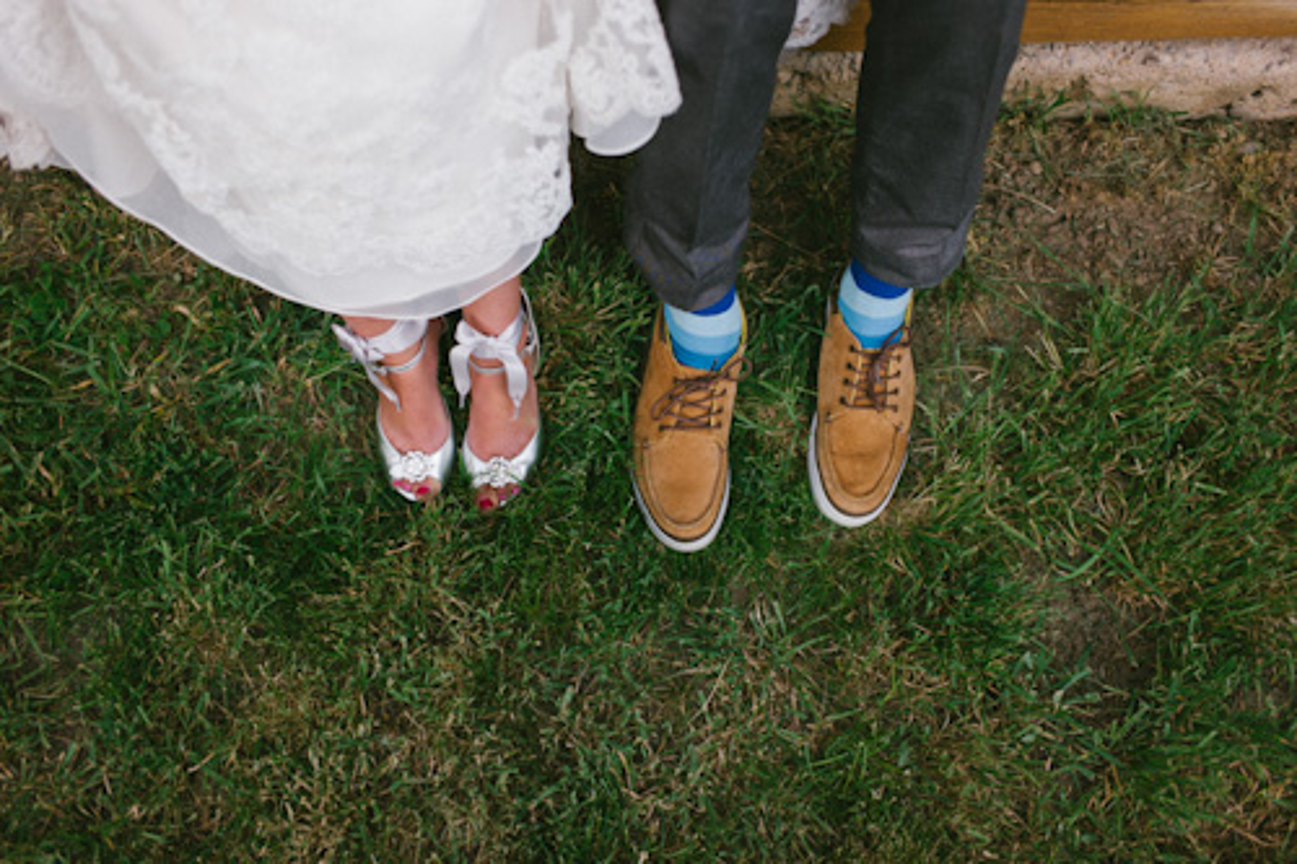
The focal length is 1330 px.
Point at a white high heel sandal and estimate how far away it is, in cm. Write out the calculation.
Position in the image: (514, 385)
Edge pixels: (499, 504), (525, 291)
Size in pixels = √((525 - 499)² + (504 - 291)²) = 215 px
Real size ≈ 21.9 cm
Distance = focal length · real size / size in pixels = 1330 · 21.9 / 215 = 135.5 cm
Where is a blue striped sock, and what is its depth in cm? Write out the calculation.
Position in the image: (872, 307)
Edge pixels: (846, 268), (891, 333)
Size in pixels = √((891 - 846)² + (333 - 268)²) = 79 px
Real size ≈ 8.4 cm
Distance = focal length · real size / size in pixels = 1330 · 8.4 / 79 = 141.4 cm
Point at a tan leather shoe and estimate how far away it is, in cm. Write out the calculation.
Position in the image: (683, 444)
Edge pixels: (660, 310), (683, 551)
Size in pixels = √((683 - 660)² + (551 - 310)²) = 242 px
Real size ≈ 26.2 cm
Distance = focal length · real size / size in pixels = 1330 · 26.2 / 242 = 144.0 cm
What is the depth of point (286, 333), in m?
1.51
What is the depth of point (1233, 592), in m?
1.45
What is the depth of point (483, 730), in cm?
140.2
